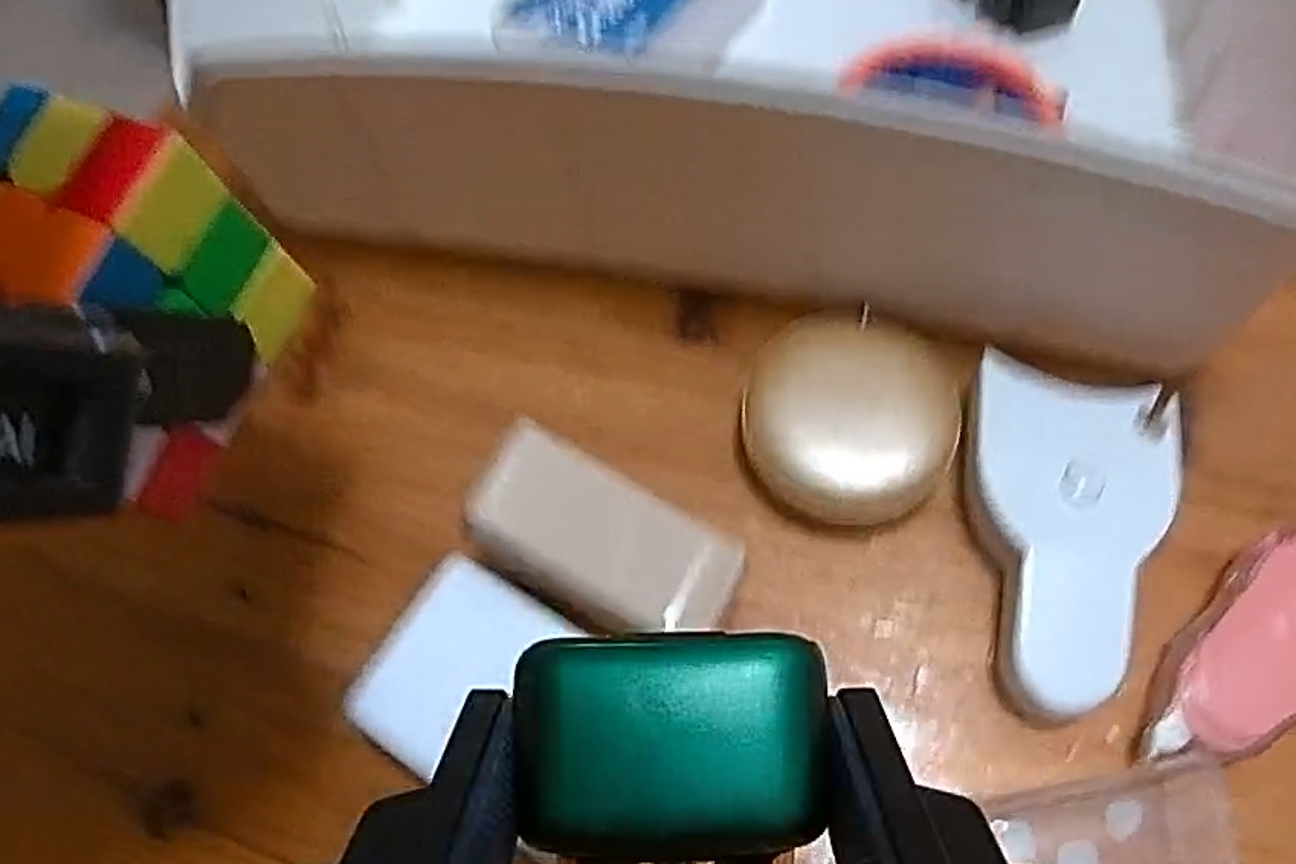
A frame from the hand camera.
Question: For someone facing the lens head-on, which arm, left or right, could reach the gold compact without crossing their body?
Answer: left

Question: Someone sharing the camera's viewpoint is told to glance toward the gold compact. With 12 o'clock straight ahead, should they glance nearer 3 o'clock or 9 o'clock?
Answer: 3 o'clock

